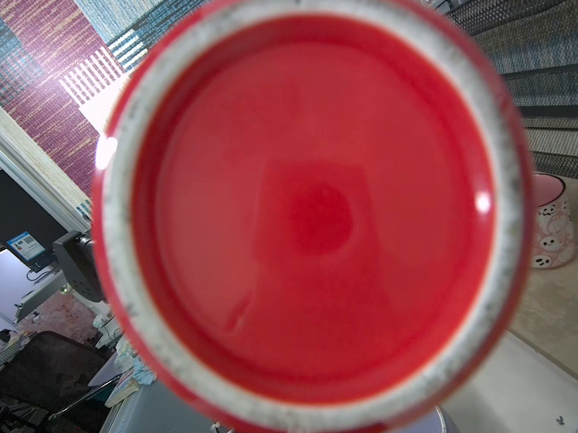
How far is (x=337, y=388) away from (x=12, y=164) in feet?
2.87

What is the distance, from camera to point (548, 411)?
10.53 inches

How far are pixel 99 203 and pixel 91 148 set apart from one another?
75.9 cm

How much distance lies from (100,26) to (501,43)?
0.85m

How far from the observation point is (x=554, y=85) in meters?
0.44

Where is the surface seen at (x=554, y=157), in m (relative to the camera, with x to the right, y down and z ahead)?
(0.546, -0.113, 0.488)

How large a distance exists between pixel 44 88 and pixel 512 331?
99.8cm

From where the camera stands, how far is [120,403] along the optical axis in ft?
2.58

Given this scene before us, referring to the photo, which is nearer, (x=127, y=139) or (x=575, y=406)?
(x=127, y=139)

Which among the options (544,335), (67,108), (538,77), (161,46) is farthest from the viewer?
(67,108)

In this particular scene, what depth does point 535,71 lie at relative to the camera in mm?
457

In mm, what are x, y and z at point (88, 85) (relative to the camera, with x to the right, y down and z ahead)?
(-460, -284, 591)

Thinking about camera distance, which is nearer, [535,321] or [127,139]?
[127,139]

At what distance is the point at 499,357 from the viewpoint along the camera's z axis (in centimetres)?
32.8

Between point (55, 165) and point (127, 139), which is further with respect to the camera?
point (55, 165)

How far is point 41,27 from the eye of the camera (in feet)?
1.79

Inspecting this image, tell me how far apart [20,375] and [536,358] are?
2443mm

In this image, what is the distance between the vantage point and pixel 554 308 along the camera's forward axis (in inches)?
13.11

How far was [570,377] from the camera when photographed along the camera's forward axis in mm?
271

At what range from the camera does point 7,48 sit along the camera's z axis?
1.818ft

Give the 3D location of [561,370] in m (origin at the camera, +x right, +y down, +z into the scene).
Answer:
(0.319, 0.168, 0.280)

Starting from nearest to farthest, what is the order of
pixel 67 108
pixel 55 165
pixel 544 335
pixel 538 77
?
pixel 544 335
pixel 538 77
pixel 67 108
pixel 55 165

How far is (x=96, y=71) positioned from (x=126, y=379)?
842 mm
